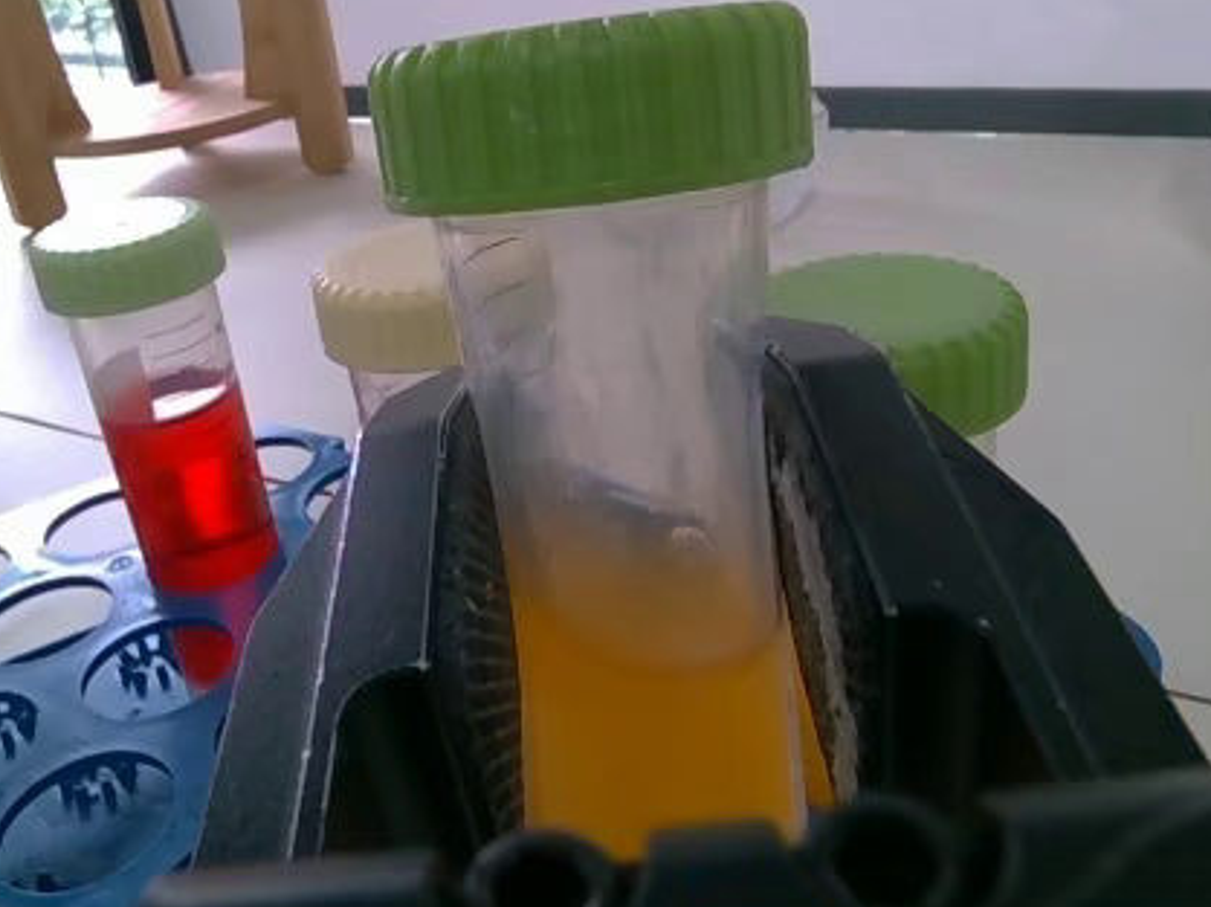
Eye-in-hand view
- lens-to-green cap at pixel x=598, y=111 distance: 8 centimetres
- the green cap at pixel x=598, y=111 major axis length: 3 centimetres
